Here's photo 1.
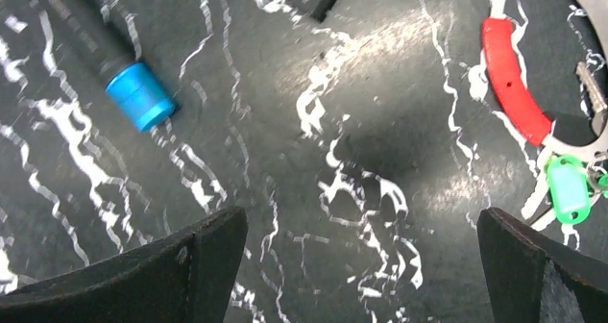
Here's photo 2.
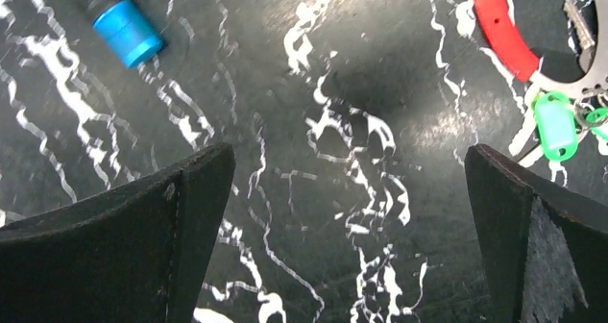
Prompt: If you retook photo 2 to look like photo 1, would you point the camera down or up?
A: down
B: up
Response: B

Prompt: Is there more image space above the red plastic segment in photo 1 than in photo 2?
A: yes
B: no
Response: A

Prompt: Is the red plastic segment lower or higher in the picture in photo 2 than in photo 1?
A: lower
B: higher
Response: B

